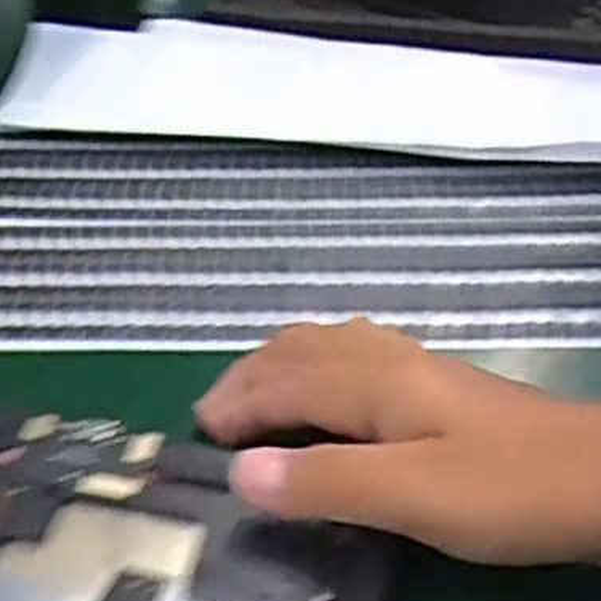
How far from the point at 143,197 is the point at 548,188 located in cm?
16.5

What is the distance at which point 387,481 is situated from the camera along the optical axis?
0.217 meters

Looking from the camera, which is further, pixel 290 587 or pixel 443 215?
pixel 443 215

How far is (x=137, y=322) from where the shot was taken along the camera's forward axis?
33.2cm

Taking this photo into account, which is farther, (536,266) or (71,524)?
(536,266)

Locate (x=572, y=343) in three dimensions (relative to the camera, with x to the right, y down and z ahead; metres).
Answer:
(0.094, 0.015, 0.325)

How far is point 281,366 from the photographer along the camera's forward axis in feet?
0.907

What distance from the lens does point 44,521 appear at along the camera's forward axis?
247 millimetres

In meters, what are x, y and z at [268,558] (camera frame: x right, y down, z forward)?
(-0.008, 0.065, 0.238)

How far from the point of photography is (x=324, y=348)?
0.269 m

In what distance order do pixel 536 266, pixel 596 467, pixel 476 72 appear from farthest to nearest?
1. pixel 476 72
2. pixel 536 266
3. pixel 596 467

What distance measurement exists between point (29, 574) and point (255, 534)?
0.056m

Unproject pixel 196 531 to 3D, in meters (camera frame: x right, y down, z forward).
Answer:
(-0.027, 0.059, 0.244)

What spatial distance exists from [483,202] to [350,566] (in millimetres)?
188

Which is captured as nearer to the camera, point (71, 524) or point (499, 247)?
point (71, 524)

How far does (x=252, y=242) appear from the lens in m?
0.365

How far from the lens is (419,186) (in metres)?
0.388

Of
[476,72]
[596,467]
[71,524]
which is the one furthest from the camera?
[476,72]

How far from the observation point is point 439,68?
448mm

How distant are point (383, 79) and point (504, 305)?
17.0 cm

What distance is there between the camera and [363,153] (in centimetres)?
39.4

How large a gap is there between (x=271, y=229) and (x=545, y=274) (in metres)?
0.105

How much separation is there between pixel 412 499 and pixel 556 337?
0.130m
